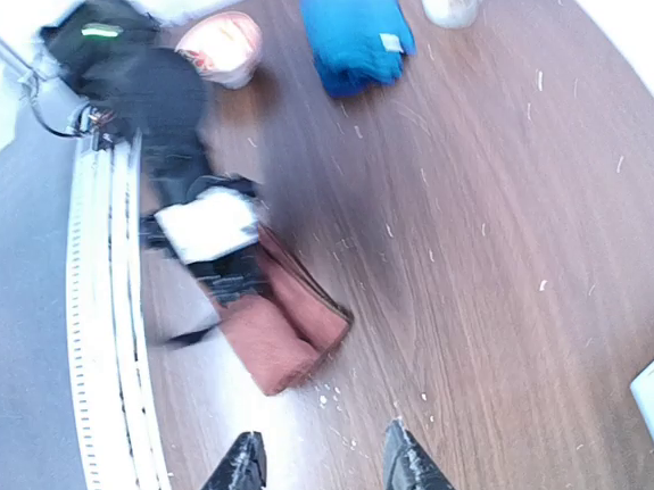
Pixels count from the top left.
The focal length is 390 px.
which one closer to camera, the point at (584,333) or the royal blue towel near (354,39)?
The point at (584,333).
